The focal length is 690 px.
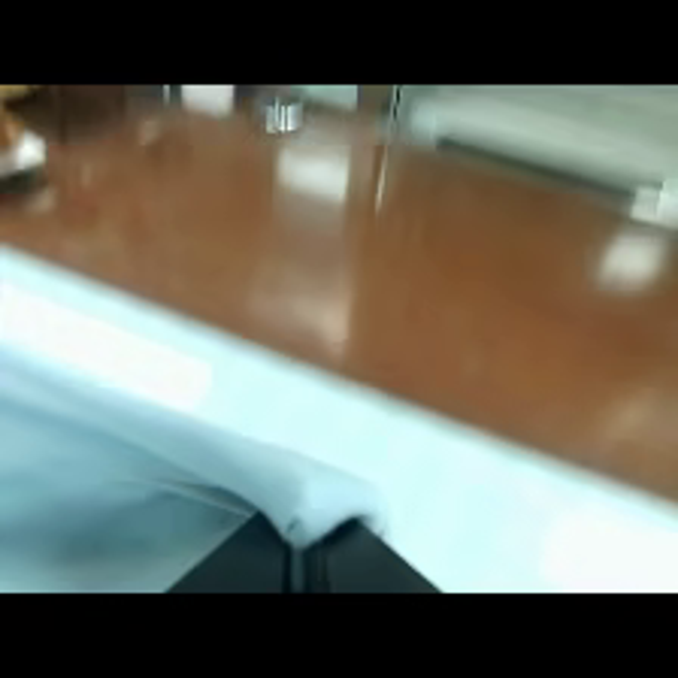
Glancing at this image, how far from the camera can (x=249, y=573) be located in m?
0.139
